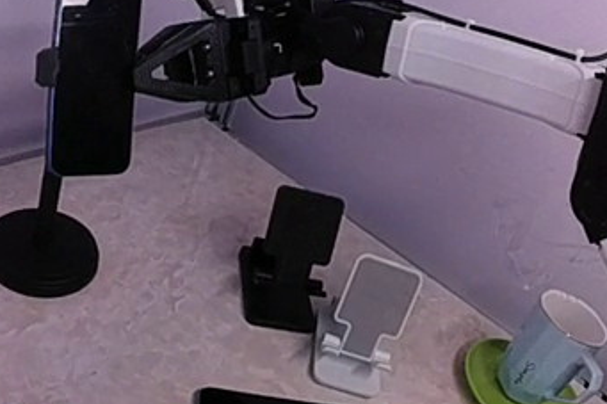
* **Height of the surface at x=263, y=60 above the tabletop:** 238 mm
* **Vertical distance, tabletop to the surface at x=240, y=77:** 221 mm
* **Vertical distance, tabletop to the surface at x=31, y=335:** 0 mm
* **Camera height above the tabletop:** 396 mm
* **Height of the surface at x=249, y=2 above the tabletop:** 267 mm
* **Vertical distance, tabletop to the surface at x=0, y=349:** 0 mm
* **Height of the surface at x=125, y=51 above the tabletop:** 225 mm
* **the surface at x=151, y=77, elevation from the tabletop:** 211 mm
